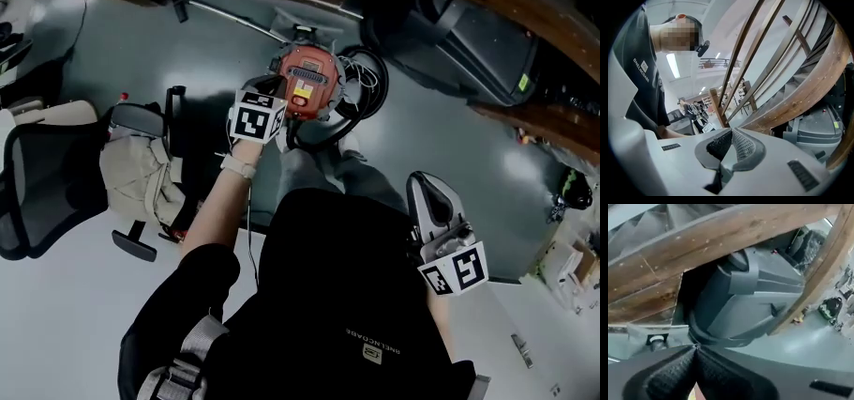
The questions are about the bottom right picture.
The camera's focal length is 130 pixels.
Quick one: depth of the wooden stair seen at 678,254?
Approx. 496 mm
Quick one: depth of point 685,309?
Approx. 1084 mm
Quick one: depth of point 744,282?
Approx. 586 mm
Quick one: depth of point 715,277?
Approx. 712 mm
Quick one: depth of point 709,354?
Approx. 97 mm
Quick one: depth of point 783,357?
Approx. 1311 mm
